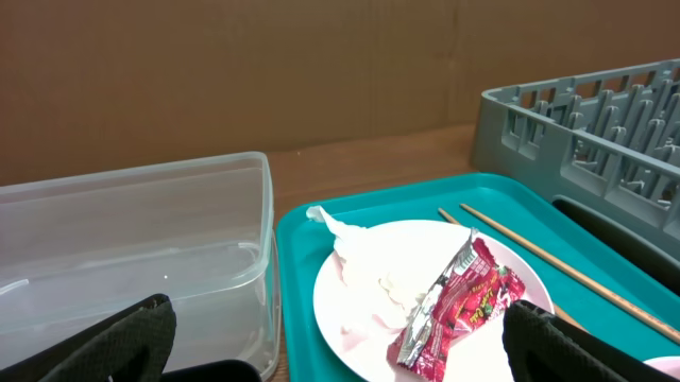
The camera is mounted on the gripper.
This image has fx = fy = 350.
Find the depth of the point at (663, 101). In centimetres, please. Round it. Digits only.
55
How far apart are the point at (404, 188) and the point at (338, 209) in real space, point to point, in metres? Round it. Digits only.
0.09
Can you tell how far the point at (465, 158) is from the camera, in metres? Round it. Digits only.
0.53
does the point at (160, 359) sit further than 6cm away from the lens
Yes
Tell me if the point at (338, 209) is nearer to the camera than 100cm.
Yes
